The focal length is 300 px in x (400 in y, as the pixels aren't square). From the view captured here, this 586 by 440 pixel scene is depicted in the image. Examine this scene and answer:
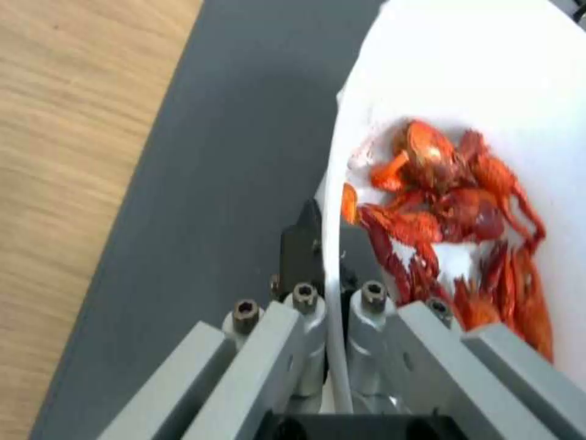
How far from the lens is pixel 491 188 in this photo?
20.3cm

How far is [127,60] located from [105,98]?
0.086ft

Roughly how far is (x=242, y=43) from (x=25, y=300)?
0.18 meters

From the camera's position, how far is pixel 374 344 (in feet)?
0.31

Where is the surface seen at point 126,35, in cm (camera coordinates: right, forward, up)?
(-11.0, 19.6, 9.3)

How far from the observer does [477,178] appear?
20.5 cm

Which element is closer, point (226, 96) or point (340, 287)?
point (340, 287)

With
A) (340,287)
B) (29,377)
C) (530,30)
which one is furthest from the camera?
(530,30)

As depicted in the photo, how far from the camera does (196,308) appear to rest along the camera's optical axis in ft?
0.55

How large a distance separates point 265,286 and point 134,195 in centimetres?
8.7

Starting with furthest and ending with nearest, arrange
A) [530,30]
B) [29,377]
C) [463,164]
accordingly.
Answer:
[463,164]
[530,30]
[29,377]

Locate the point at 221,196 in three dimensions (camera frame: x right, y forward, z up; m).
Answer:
(-0.045, 0.192, 0.013)

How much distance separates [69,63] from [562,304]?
1.094ft

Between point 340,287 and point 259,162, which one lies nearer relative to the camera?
point 340,287

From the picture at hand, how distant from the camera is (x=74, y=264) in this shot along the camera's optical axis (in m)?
0.15

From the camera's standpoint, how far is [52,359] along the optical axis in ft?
0.46

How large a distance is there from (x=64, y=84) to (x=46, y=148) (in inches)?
1.30

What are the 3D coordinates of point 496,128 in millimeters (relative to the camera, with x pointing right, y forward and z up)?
(140, 200, 48)

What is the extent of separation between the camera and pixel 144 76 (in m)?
0.19

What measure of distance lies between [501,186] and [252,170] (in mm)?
172

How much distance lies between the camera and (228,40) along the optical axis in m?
0.23

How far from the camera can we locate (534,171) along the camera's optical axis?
0.20 meters
